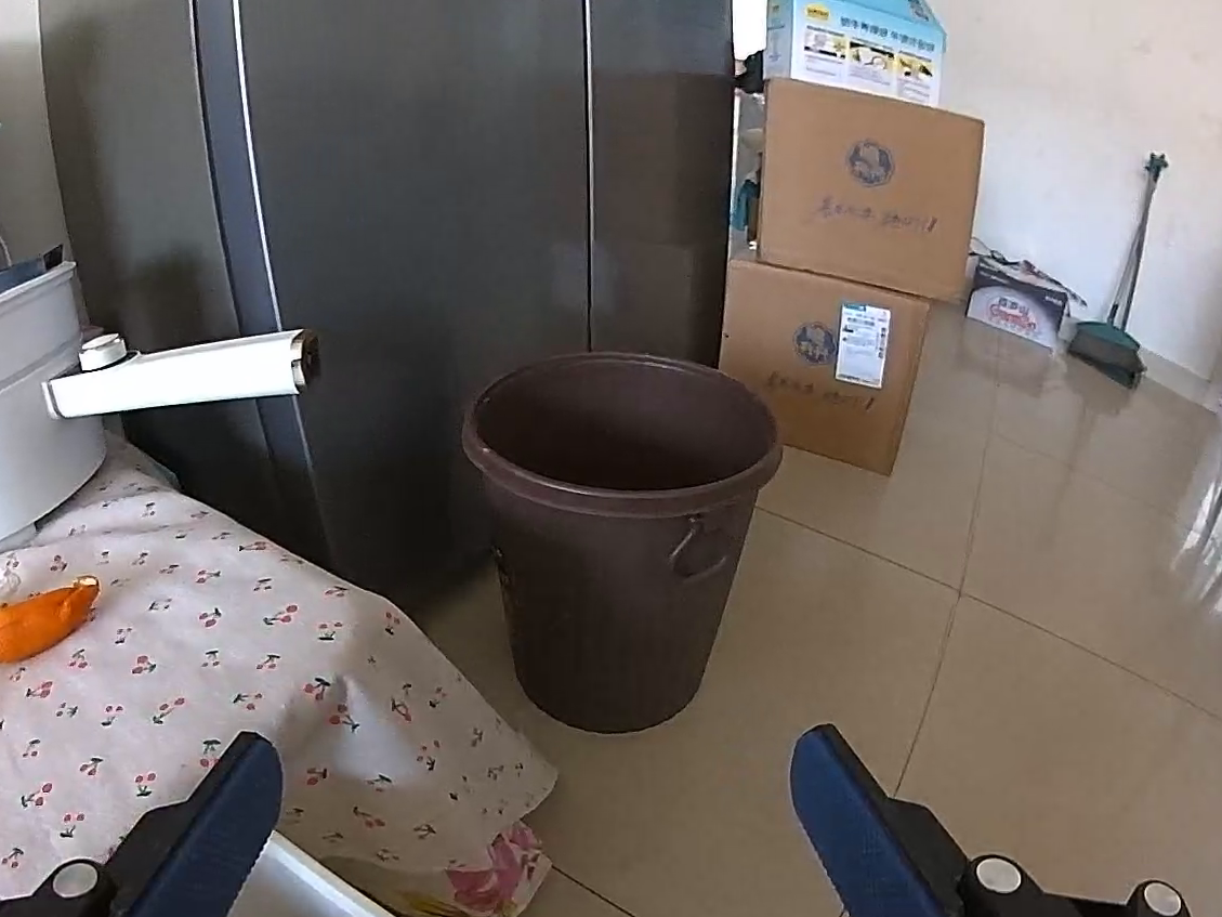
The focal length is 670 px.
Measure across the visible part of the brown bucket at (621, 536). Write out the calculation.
True size ≈ 35.1 cm
Edge pixels: (601, 353), (683, 709)
Size in the image = √((683 - 601)² + (709 - 353)²) = 365 px
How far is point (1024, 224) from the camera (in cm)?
156.7
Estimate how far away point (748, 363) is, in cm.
101.4
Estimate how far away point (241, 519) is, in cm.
66.2
